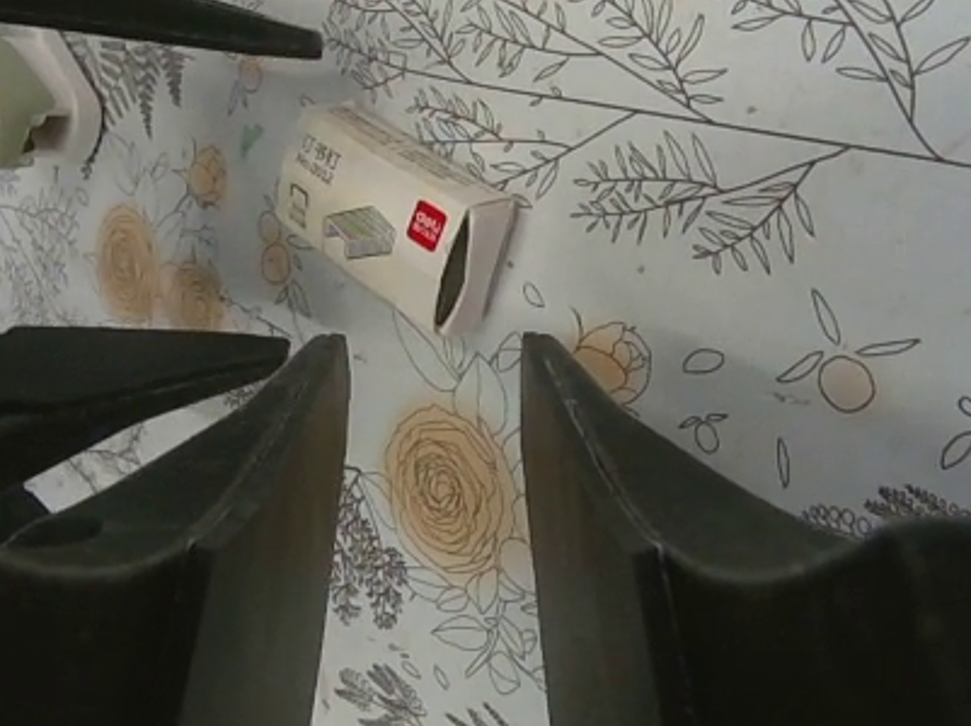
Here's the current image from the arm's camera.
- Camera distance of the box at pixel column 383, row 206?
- 20 cm
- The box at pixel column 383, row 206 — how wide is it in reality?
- 3 cm
